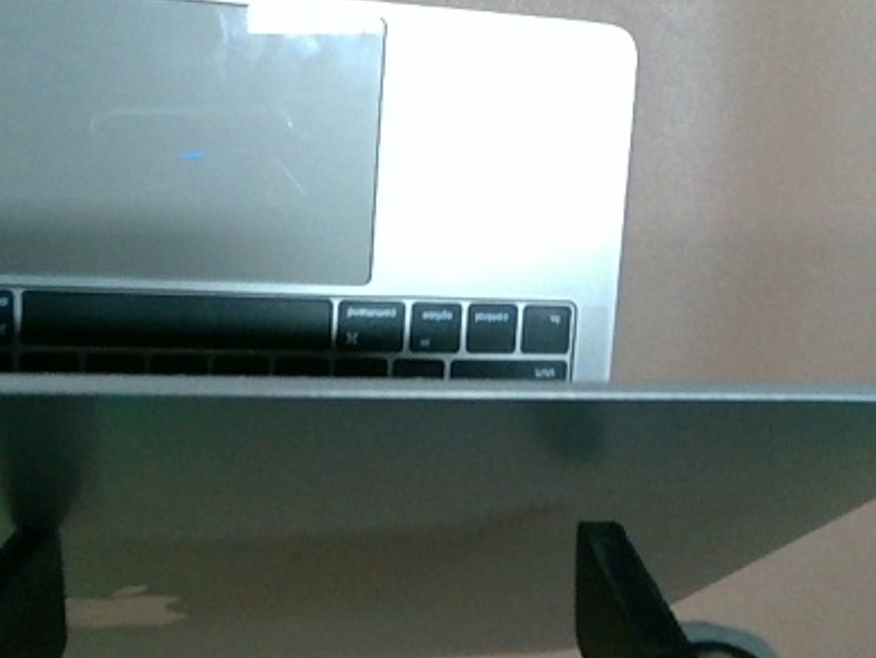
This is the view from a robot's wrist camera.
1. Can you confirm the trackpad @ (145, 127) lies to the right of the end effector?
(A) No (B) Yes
A
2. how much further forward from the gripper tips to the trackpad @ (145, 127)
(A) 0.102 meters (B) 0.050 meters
A
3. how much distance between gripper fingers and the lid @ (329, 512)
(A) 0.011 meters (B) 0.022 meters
A
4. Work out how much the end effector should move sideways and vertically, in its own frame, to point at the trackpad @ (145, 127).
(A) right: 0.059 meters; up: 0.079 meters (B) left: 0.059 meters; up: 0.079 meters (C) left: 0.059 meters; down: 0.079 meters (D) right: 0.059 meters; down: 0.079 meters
B
